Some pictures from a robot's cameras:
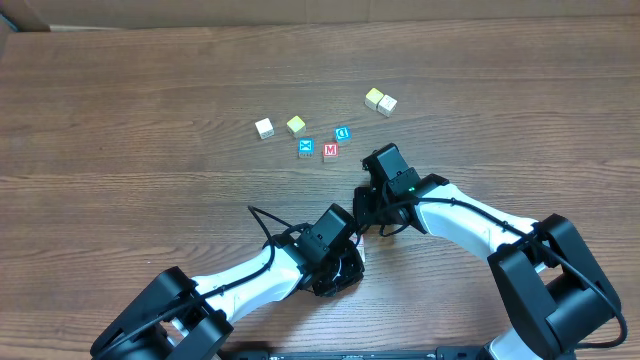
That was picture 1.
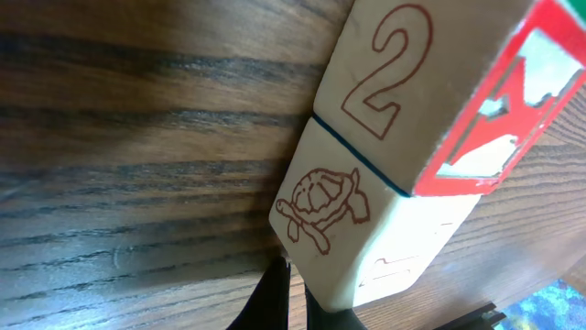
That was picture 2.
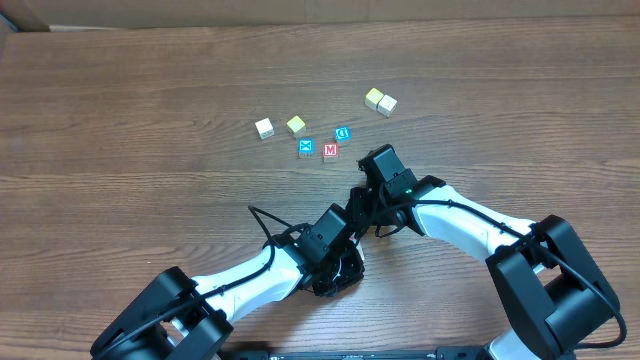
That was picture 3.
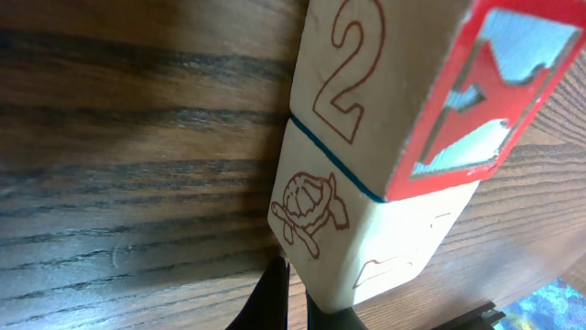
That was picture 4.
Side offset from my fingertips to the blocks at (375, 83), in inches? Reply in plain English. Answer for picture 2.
The left/right gap between the gripper fingers and the blocks at (375, 83) measures 0.6 in right.

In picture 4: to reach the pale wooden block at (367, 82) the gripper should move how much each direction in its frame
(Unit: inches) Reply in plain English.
Measured from the fingertips in the gripper frame, the pale wooden block at (367, 82) lies 0.5 in right, 2.5 in up and 1.0 in back.

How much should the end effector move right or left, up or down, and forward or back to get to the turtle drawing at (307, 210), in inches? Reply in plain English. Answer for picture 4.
Relative to the gripper's fingertips, the turtle drawing at (307, 210) is positioned 0.1 in right, 1.4 in up and 0.7 in back.

